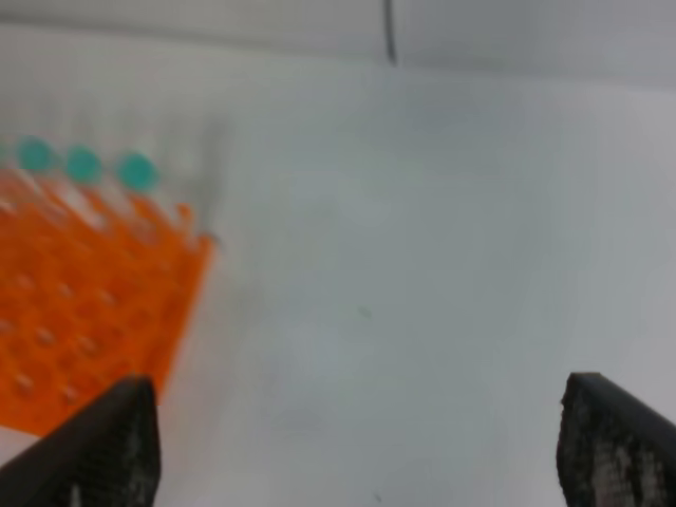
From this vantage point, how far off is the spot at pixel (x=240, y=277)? 503 mm.
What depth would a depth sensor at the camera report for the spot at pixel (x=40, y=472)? 84 mm.
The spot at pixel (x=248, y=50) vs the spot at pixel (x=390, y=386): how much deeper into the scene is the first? 142 mm.
